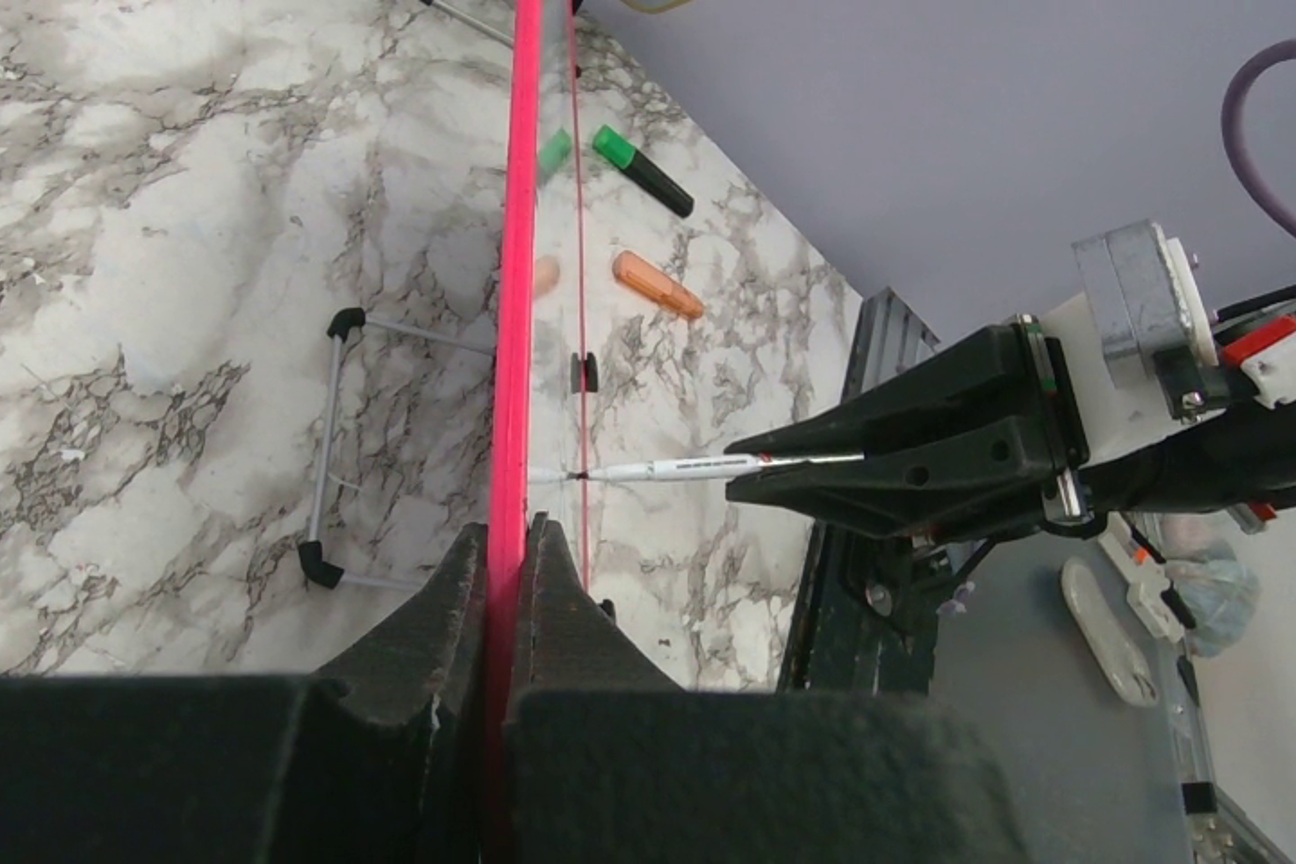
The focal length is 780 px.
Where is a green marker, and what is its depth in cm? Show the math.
Pixel: (611, 144)
Edge pixels: (598, 133), (691, 213)
Apparent span = √((691 − 598)² + (213 − 133)²) = 123 px
Physical span ≈ 10.6 cm
Distance from the camera = focal length × physical span ÷ apparent span = 780 × 10.6 ÷ 123 = 67.2 cm
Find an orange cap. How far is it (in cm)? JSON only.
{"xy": [638, 274], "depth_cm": 59.0}
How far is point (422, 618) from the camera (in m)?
0.095
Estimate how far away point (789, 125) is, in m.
0.771
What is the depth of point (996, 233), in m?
0.763
